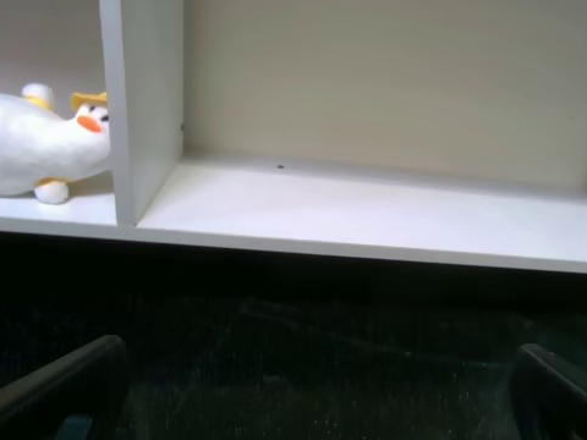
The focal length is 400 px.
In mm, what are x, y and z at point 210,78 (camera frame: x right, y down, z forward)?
(-91, -158, 456)

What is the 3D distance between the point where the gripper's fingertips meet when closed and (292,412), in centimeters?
21.0

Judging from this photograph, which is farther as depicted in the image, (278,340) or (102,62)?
(102,62)

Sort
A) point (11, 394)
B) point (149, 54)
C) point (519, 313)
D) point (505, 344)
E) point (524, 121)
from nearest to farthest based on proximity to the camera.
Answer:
point (11, 394) → point (149, 54) → point (505, 344) → point (519, 313) → point (524, 121)

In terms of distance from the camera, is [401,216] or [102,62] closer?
[401,216]

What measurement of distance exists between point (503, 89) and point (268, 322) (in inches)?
14.97

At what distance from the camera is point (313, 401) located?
0.954 ft

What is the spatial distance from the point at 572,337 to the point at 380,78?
34.1 cm

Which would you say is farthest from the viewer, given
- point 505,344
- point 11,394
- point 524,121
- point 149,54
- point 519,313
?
point 524,121

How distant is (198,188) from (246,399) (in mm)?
192

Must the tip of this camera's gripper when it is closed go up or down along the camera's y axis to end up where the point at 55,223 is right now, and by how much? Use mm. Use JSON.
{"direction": "up", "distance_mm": 29}

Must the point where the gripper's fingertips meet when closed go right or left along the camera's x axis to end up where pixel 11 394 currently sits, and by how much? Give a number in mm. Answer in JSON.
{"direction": "left", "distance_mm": 55}

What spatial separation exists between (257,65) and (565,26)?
13.74 inches

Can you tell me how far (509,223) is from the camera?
0.390m

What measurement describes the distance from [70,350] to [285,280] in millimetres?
199

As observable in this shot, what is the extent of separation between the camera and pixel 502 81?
0.456 meters

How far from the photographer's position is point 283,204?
1.220ft

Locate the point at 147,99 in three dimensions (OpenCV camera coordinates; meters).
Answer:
(-0.114, -0.095, 0.322)

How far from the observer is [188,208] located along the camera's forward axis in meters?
0.346

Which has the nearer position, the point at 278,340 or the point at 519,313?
the point at 278,340

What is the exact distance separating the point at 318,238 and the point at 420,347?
14.0cm

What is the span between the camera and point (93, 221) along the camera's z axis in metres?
0.308

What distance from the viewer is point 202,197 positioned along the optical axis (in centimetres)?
36.6

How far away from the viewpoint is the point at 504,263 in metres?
0.334

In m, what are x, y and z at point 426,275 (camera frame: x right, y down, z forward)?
(0.156, 0.065, 0.460)

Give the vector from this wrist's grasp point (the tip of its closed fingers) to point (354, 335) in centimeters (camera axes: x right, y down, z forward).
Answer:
(4.8, 7.3, 25.9)

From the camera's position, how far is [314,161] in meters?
0.491
